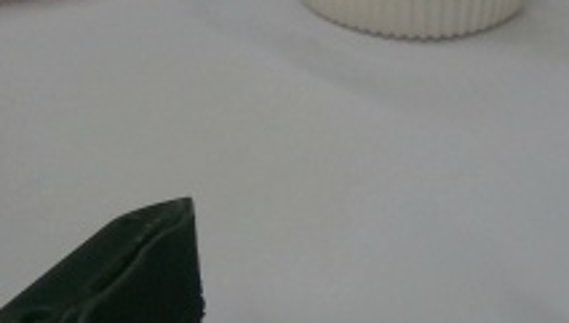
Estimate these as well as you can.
Of the point at (353,44) and the point at (351,268), the camera is closer to the point at (351,268).
In this image, the depth of the point at (191,308) is roughly 88 mm.
The 3D distance between the point at (351,268) and the point at (353,44) comes to 167 mm.
When the point at (562,318) and the point at (102,193) are compared by camera distance, the farther is the point at (102,193).
The distance between the camera and the point at (364,164) comes out to 239 mm.
The point at (9,33) is at a depth of 385 mm.
